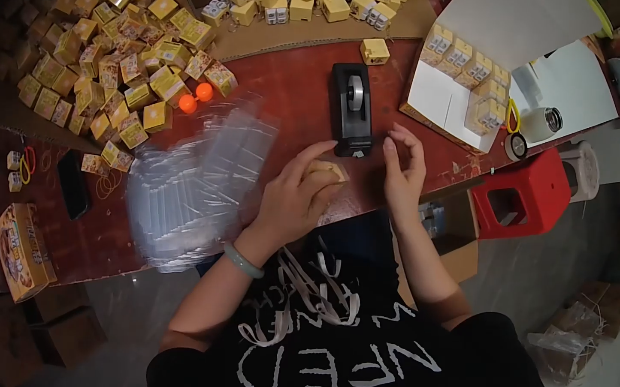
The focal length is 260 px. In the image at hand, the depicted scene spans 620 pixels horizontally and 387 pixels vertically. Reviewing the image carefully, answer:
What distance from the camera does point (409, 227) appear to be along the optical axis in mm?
349

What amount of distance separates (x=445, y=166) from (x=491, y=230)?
0.738 metres

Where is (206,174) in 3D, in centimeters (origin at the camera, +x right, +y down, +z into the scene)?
(-17.6, -3.1, 42.1)

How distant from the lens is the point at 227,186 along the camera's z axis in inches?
16.83

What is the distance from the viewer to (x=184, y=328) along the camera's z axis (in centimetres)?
31.0

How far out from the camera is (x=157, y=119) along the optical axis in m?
0.399

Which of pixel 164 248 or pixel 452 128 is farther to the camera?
pixel 452 128

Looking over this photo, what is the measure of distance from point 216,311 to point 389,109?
1.475 feet

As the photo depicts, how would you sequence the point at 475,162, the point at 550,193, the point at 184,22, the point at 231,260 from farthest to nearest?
the point at 550,193, the point at 475,162, the point at 184,22, the point at 231,260

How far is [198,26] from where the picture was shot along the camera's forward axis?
1.208ft

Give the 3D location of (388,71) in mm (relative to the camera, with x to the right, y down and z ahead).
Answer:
(155, -243, 467)

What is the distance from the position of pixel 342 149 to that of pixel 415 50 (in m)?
0.296

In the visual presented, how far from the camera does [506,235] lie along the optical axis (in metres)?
0.866

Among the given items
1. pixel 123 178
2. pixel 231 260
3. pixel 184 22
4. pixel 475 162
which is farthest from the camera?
pixel 475 162

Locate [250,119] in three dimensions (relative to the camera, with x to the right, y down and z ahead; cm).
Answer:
(-10.5, -12.7, 43.7)

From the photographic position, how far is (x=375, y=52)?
1.401ft

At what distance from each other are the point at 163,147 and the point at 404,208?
413 mm

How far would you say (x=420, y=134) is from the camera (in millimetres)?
466

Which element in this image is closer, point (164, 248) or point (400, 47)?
point (164, 248)

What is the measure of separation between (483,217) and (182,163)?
3.735 feet

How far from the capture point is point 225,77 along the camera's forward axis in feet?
1.318

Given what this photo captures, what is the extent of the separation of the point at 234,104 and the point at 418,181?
1.100ft

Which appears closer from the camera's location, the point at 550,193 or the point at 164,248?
the point at 164,248
